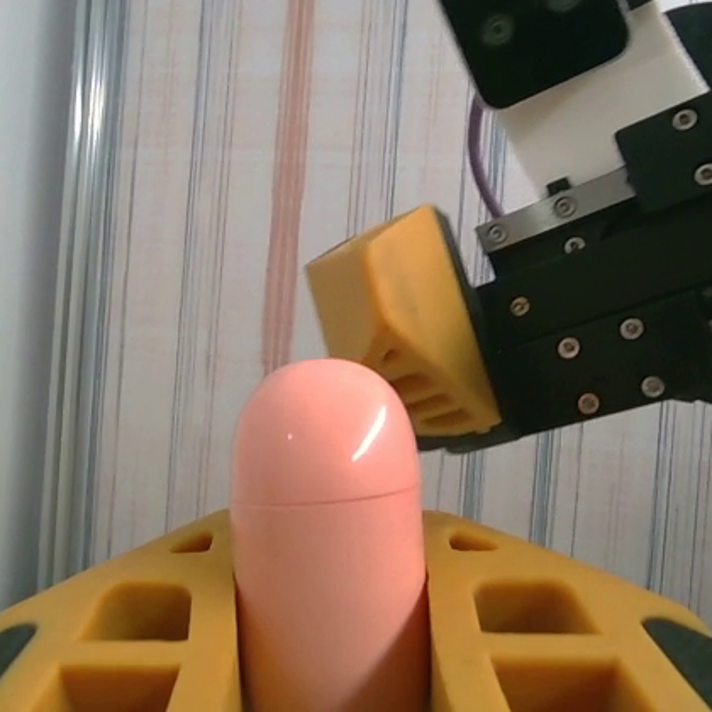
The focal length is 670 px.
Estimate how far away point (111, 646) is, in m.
0.064
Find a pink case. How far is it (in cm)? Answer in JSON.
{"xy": [328, 533], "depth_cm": 6.9}
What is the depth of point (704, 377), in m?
0.155
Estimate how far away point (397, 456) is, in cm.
7.4
